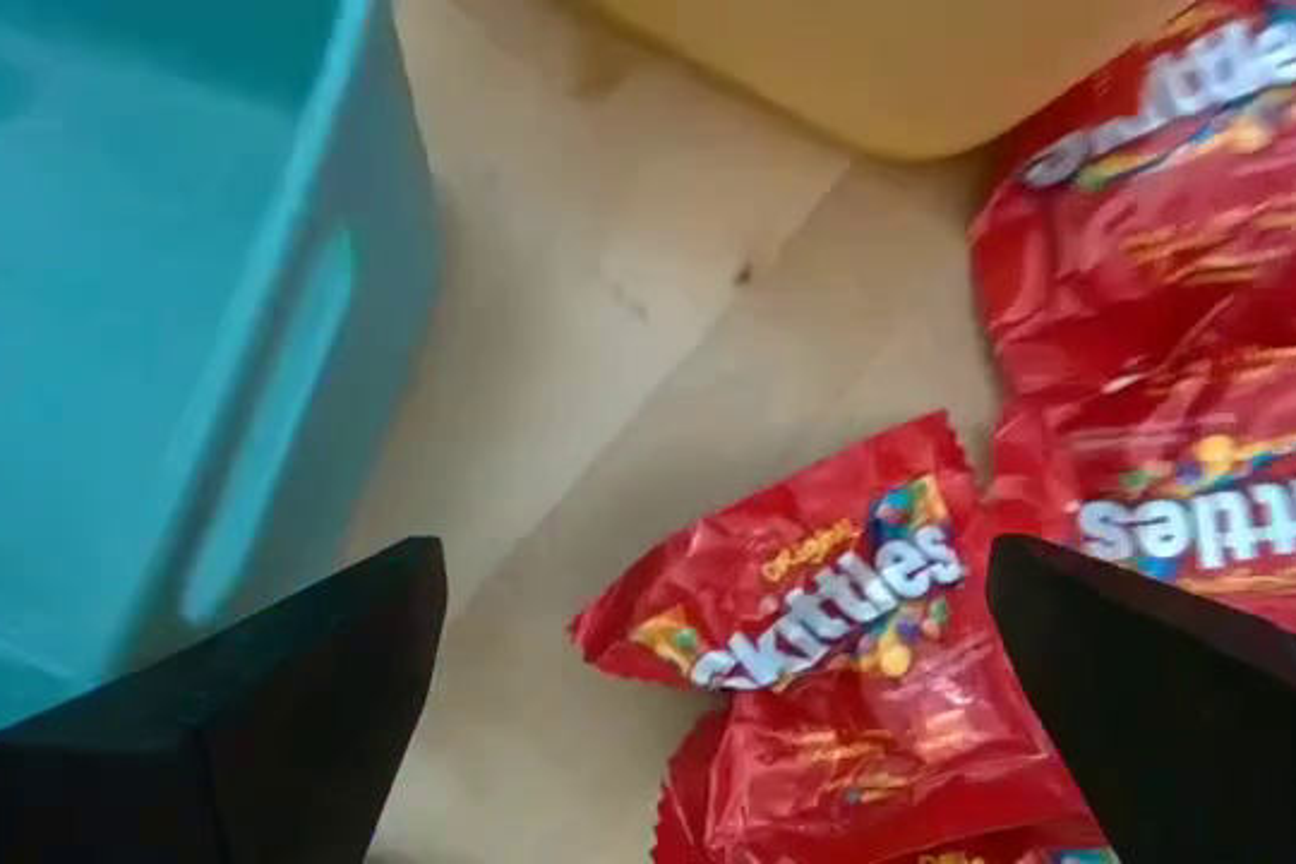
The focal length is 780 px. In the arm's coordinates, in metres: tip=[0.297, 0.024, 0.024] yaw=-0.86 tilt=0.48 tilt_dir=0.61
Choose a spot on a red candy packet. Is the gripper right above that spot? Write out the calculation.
Red candy packet: pixel (1191, 231)
Spot straight below the gripper: (697, 570)
Gap right in the image ≈ 0.090 m
Gap up in the image ≈ 0.061 m
Image right, in the arm's axes = (cos(yaw), sin(yaw)) = (cos(-0.86), sin(-0.86)) = (0.652, -0.758)
Image up, in the arm's axes = (-sin(yaw), cos(yaw)) = (0.758, 0.652)
Move = gap right · image right + gap up · image up = 0.090 · (0.652, -0.758) + 0.061 · (0.758, 0.652) = (0.105, -0.028) m
New position = tip + move = (0.297, 0.024) + (0.105, -0.028) = (0.402, -0.004) m
Length of the move = √(0.105² + (-0.028)²) = 0.109 m
Lined up (within 0.02 m)? 0.109 ≥ 0.02, so no
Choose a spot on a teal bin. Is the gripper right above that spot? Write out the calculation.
Teal bin: pixel (154, 217)
Spot straight below the gripper: (697, 570)
Gap right in the image ≈ -0.104 m
Gap up in the image ≈ 0.069 m
Image right, in the arm's axes = (cos(yaw), sin(yaw)) = (cos(-0.86), sin(-0.86)) = (0.652, -0.758)
Image up, in the arm's axes = (-sin(yaw), cos(yaw)) = (0.758, 0.652)
Move = gap right · image right + gap up · image up = -0.104 · (0.652, -0.758) + 0.069 · (0.758, 0.652) = (-0.016, 0.124) m
New position = tip + move = (0.297, 0.024) + (-0.016, 0.124) = (0.281, 0.148) m
Length of the move = √((-0.016)² + 0.124²) = 0.125 m
Lined up (within 0.02 m)? 0.125 ≥ 0.02, so no
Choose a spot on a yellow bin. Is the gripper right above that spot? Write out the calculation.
Yellow bin: pixel (913, 75)
Spot straight below the gripper: (697, 570)
Gap right in the image ≈ 0.032 m
Gap up in the image ≈ 0.077 m
Image right, in the arm's axes = (cos(yaw), sin(yaw)) = (cos(-0.86), sin(-0.86)) = (0.652, -0.758)
Image up, in the arm's axes = (-sin(yaw), cos(yaw)) = (0.758, 0.652)
Move = gap right · image right + gap up · image up = 0.032 · (0.652, -0.758) + 0.077 · (0.758, 0.652) = (0.079, 0.026) m
New position = tip + move = (0.297, 0.024) + (0.079, 0.026) = (0.376, 0.050) m
Length of the move = √(0.079² + 0.026²) = 0.083 m
Lined up (within 0.02 m)? 0.083 ≥ 0.02, so no
